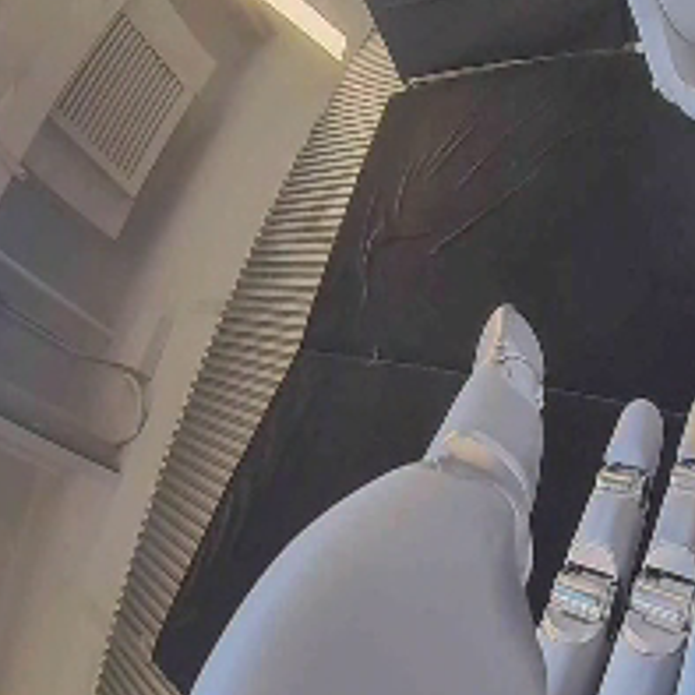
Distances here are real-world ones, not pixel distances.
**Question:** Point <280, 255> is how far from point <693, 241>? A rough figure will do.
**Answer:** That's roughly 122 cm.

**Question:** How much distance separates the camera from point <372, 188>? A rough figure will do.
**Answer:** Point <372, 188> sits about 138 cm away.

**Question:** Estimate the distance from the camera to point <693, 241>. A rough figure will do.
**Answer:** It's about 73 cm away.

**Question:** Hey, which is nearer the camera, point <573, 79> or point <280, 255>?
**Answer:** Point <573, 79> is closest.

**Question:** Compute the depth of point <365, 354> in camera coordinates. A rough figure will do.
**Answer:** It's roughly 111 cm from the lens.

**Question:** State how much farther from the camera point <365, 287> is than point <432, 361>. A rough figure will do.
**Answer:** 24 cm more distance.

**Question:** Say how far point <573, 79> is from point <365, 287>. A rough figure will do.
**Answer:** It's about 68 cm.

